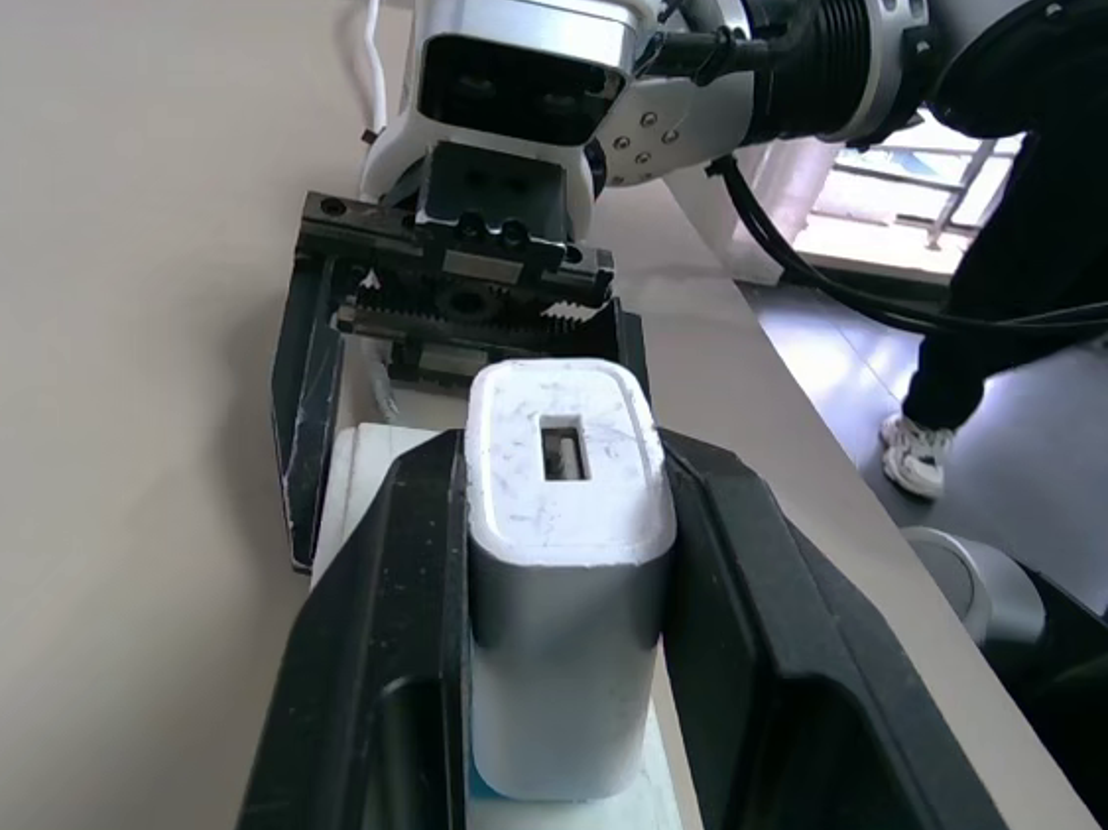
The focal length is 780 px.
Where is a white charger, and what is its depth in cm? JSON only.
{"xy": [565, 591], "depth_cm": 7.9}
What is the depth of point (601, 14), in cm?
14.2
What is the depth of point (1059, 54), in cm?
23.8
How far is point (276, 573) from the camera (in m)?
0.17
